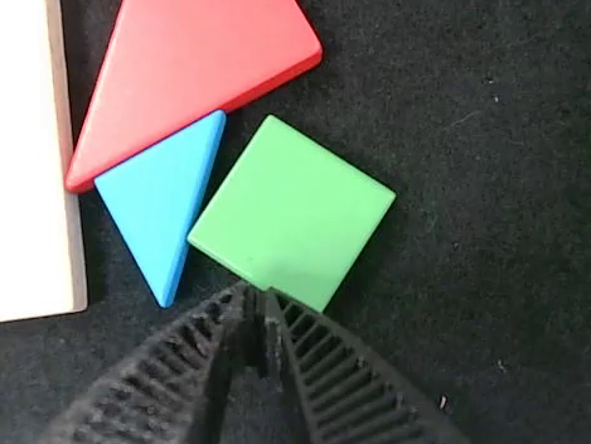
Give the depth of the small blue triangle seen at (153, 192) relative to the camera. A rough figure will do.
The camera is 0.13 m from the small blue triangle seen at (153, 192).
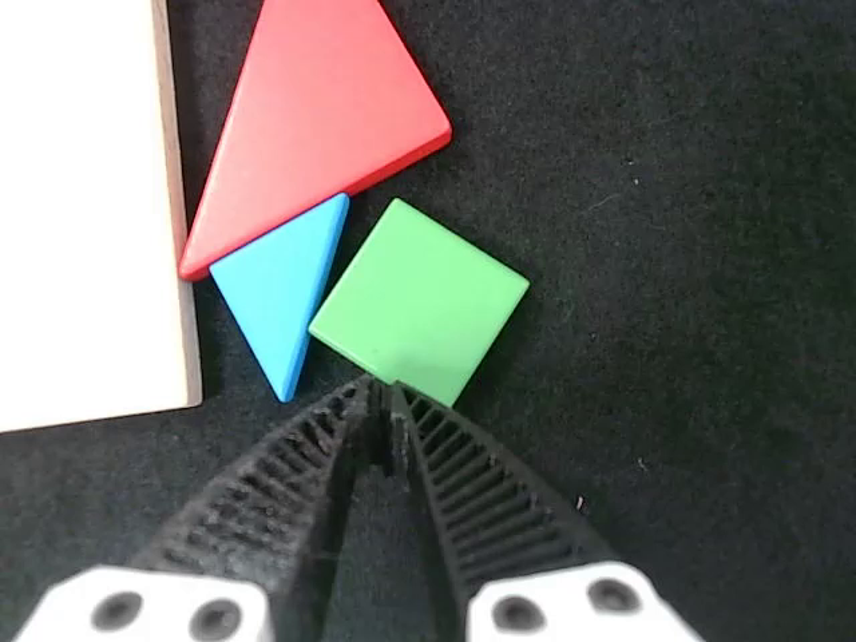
Give the depth of the large red triangle seen at (335, 110) relative to the camera. A rough figure will do.
The camera is 0.13 m from the large red triangle seen at (335, 110).
